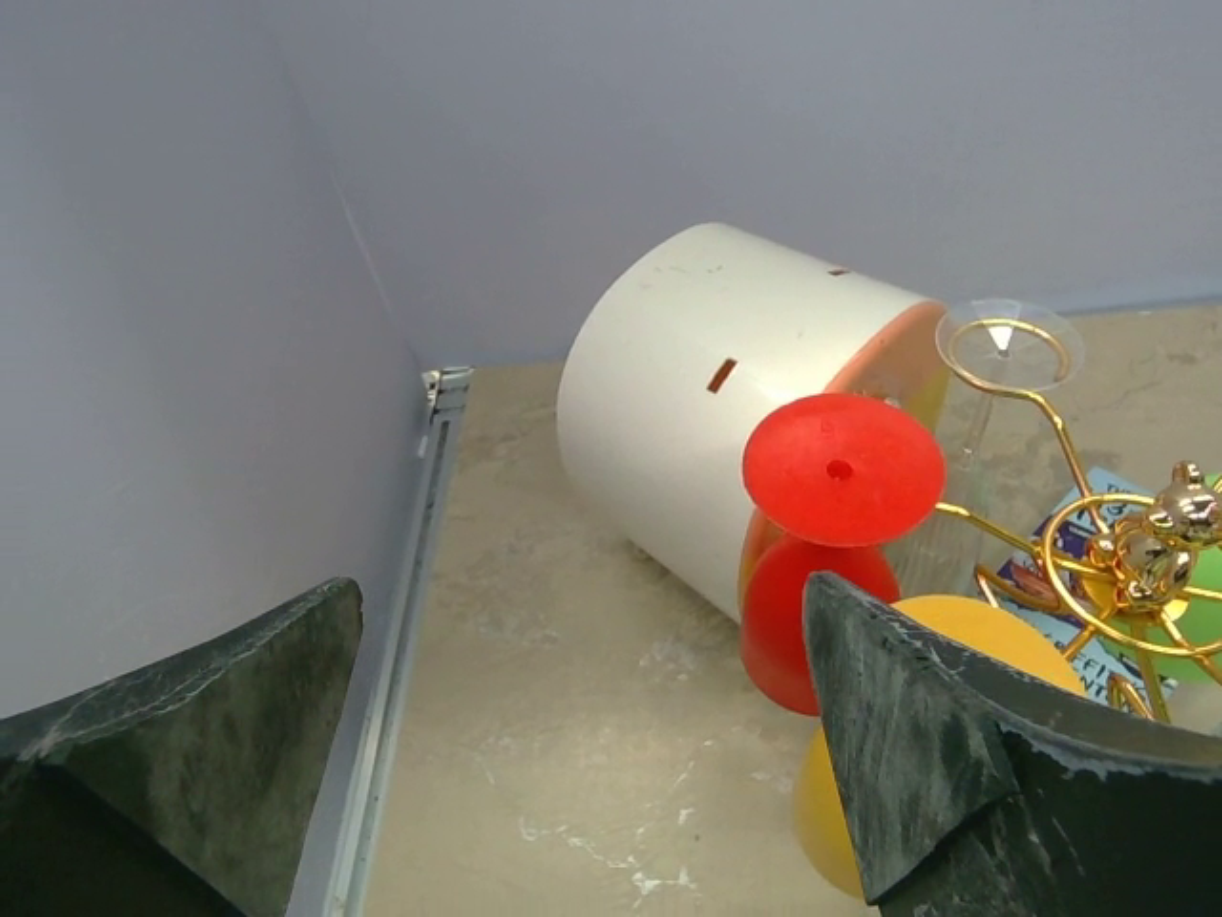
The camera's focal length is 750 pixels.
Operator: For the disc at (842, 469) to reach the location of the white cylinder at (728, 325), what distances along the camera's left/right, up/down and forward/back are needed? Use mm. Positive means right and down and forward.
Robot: -24, -82, 141
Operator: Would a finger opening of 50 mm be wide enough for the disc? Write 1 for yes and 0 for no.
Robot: 0
